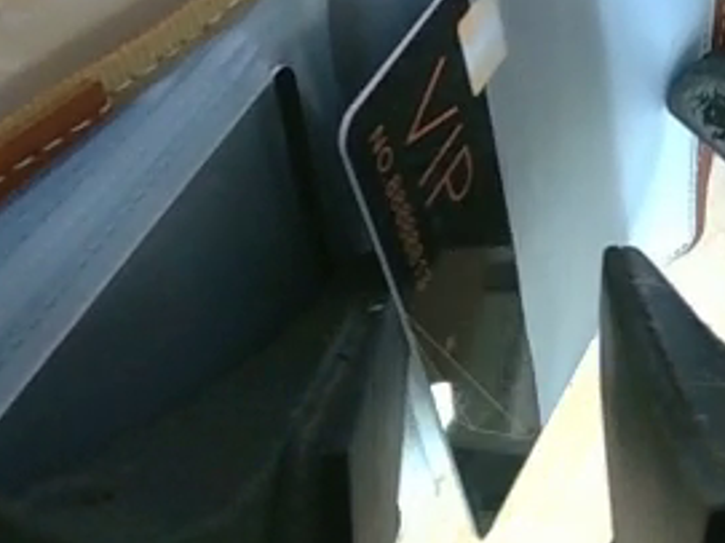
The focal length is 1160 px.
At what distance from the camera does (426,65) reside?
0.124 meters

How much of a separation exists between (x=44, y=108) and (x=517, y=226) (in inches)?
2.63

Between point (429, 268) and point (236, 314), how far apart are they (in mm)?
27

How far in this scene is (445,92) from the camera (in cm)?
12.9

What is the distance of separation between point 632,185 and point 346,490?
0.352 feet

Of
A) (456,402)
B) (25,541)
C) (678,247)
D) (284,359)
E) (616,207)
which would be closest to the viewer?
(25,541)

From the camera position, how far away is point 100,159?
0.359ft

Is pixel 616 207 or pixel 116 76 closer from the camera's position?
pixel 116 76

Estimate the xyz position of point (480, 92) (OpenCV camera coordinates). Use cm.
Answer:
(1.4, -2.1, 13.5)

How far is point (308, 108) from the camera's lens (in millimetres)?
123

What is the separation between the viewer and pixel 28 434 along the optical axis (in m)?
0.101

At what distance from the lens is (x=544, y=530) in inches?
9.53

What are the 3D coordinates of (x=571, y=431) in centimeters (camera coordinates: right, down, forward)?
(4.2, 3.2, 23.4)

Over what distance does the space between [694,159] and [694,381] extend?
0.111 m

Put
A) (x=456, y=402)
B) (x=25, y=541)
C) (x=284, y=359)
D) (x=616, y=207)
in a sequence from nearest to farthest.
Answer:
(x=25, y=541)
(x=284, y=359)
(x=456, y=402)
(x=616, y=207)

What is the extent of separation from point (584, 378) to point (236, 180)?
12.8 centimetres

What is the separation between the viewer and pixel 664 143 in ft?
0.606

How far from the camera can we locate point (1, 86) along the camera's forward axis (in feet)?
0.348

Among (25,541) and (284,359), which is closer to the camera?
(25,541)

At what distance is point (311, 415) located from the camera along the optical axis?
9.3cm

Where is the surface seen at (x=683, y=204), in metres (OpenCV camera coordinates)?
(0.058, -0.012, 0.203)

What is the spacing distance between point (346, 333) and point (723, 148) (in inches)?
3.57

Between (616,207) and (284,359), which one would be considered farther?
(616,207)
